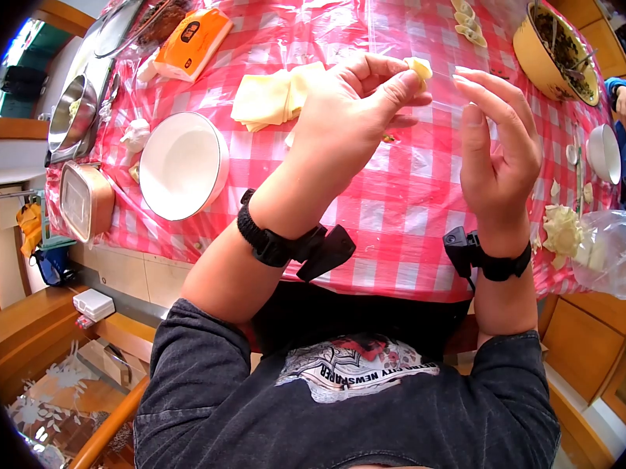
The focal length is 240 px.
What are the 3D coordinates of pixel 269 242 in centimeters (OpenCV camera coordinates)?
(-3.7, 0.7, 20.4)

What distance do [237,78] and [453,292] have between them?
1.440 feet

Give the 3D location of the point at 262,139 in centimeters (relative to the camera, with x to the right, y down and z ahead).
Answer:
(-6.7, -12.3, 29.2)

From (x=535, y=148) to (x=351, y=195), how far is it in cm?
21.6

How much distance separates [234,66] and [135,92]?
201mm

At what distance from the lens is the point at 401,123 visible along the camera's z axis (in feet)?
0.635

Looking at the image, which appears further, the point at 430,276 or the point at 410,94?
the point at 430,276

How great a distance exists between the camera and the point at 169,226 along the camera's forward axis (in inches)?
12.73

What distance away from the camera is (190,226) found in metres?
0.320

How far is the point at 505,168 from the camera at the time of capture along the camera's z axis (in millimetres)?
134

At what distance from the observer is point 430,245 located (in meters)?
0.293

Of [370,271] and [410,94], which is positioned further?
[370,271]

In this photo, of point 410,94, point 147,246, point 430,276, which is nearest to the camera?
point 410,94

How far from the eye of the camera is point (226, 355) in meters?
0.232

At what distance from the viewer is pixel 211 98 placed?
0.916 ft

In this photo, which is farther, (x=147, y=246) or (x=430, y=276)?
(x=147, y=246)

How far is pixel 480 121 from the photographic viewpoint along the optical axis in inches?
4.94

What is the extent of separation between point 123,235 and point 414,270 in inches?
18.90

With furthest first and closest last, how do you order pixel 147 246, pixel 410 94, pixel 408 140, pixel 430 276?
1. pixel 147 246
2. pixel 430 276
3. pixel 408 140
4. pixel 410 94

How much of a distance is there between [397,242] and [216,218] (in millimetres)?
245

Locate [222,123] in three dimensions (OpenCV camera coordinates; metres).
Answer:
(-0.124, -0.148, 0.283)

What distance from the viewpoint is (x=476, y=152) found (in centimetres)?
13.7

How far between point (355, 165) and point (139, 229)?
363 millimetres
